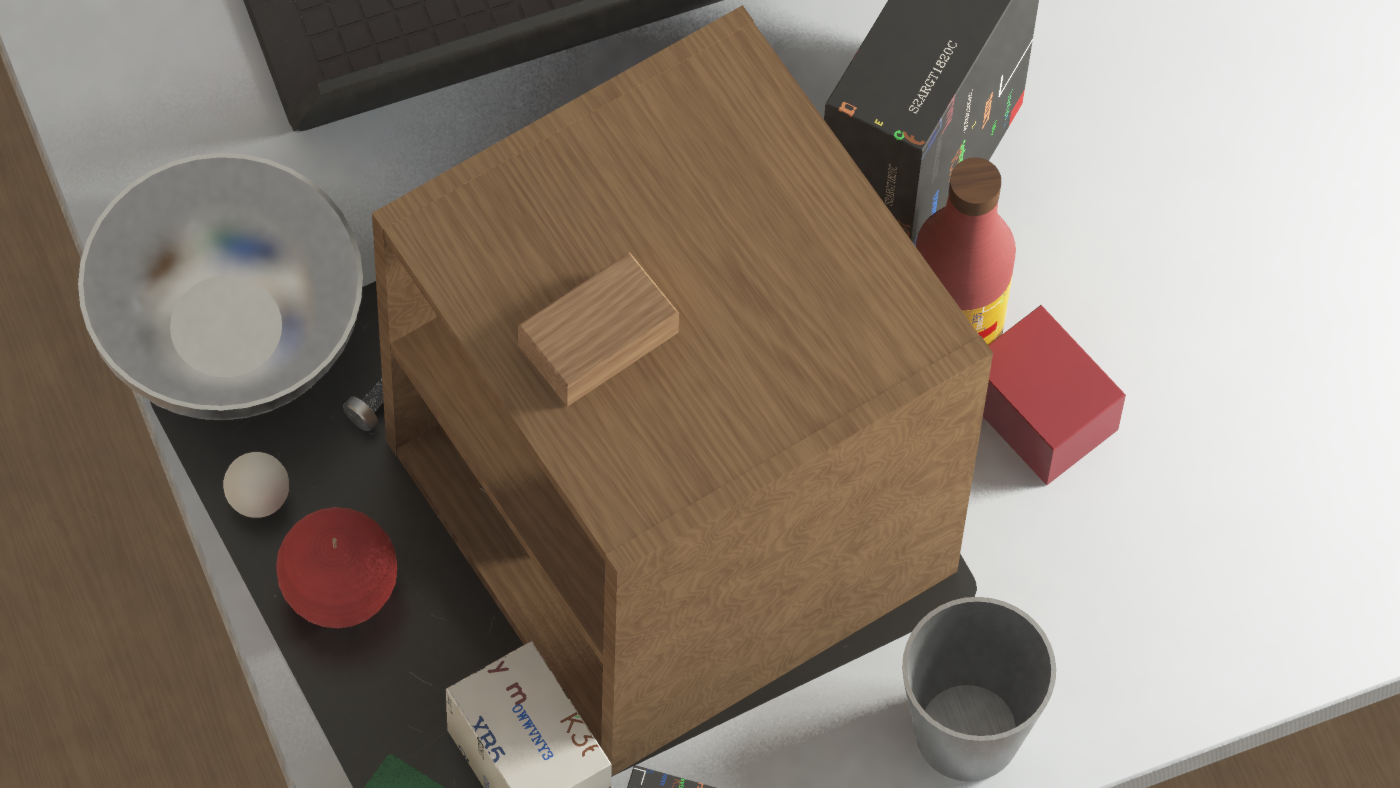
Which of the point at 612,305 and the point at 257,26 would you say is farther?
the point at 257,26

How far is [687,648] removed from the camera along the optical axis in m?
3.46

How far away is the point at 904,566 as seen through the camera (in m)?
3.56

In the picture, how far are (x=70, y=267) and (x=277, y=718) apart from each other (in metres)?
0.96

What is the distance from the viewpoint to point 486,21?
376.2 cm

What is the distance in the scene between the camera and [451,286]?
3345mm

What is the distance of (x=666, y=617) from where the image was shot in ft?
11.12

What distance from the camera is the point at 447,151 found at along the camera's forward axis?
3.74m

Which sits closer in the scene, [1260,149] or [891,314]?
[891,314]

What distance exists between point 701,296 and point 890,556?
0.26 metres

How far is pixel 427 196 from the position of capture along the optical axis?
11.047ft

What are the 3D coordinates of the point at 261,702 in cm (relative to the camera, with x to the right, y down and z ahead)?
(-26.3, 18.5, 358.7)

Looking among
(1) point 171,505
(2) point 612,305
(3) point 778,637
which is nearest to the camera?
(2) point 612,305

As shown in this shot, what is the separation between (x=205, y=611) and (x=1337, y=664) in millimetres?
1056

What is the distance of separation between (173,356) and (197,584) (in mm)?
716

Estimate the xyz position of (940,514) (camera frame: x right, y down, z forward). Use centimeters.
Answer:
(14.2, 7.1, 352.0)

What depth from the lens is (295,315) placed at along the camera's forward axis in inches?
145.01
